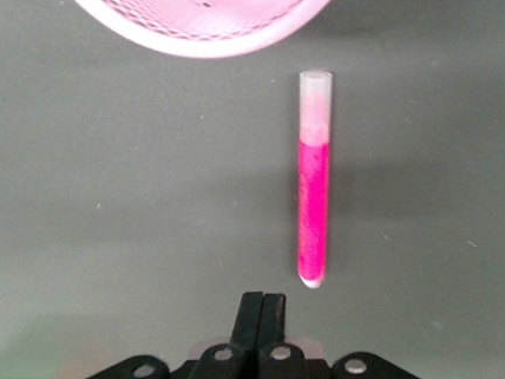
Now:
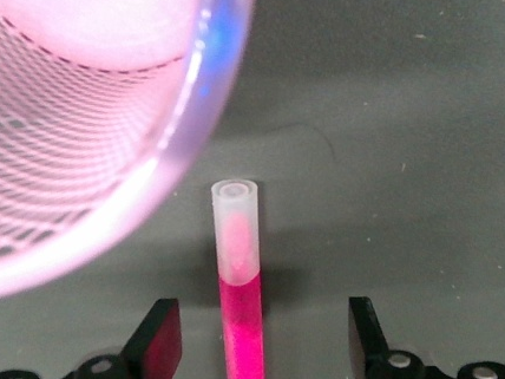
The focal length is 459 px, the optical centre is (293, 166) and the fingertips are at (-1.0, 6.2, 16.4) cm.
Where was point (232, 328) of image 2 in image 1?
[306, 181]
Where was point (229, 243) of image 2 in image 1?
[310, 113]
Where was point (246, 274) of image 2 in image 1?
[320, 137]
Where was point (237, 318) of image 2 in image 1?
[311, 172]
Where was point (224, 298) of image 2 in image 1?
[302, 156]
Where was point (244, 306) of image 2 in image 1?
[316, 164]
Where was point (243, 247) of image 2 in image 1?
[320, 116]
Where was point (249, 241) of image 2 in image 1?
[324, 113]
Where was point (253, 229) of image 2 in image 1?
[327, 105]
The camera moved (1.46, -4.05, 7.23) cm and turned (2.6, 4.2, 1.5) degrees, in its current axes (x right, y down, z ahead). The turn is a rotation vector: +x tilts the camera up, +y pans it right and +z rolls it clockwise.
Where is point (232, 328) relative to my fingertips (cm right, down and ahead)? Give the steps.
Same point in image 1: (306, 181)
Lens distortion: small
Without the rotation = (306, 181) rotated by (-2.6, -4.2, -1.5) degrees = (273, 202)
Parallax in y = 202 - 328 = -126 px
Pixels from centre = 202 - 166 = 36 px
Depth = (focal length * move down - pixels from centre * move ahead) / parallax = (459 * (-4.05) - 36 * 7.23) / (-126) = (-1858.95 - 260.28) / (-126) = -2119.23 / (-126) = 16.8 cm
Right of the camera = (x - centre x) * depth / focal length = (232 - 293) * 16.8 / 459 = -2.2 cm
Down from the camera = (y - centre y) * depth / focal length = (328 - 166) * 16.8 / 459 = 5.9 cm
From the fingertips = (right, down, depth) - fingertips = (-2.2, 5.9, 16.8) - (-1.0, 6.2, 16.4) = (-1.2, -0.3, 0.4) cm
Would the fingertips close on that exact spot? yes
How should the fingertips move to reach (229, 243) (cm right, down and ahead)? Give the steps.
Same point in image 1: (310, 113)
Lens distortion: small
Without the rotation = (310, 113) rotated by (-2.6, -4.2, -1.5) degrees = (275, 134)
Parallax in y = 134 - 243 = -109 px
Pixels from centre = 134 - 166 = -32 px
Depth = (focal length * move down - pixels from centre * move ahead) / parallax = (459 * (-4.05) - (-32) * 7.23) / (-109) = (-1858.95 - (-231.36)) / (-109) = -1627.59 / (-109) = 14.9 cm
Right of the camera = (x - centre x) * depth / focal length = (229 - 293) * 14.9 / 459 = -2.1 cm
Down from the camera = (y - centre y) * depth / focal length = (243 - 166) * 14.9 / 459 = 2.5 cm
From the fingertips = (right, down, depth) - fingertips = (-2.1, 2.5, 14.9) - (-1.0, 6.2, 16.4) = (-1.1, -3.7, -1.5) cm
Would the fingertips close on that exact spot? no
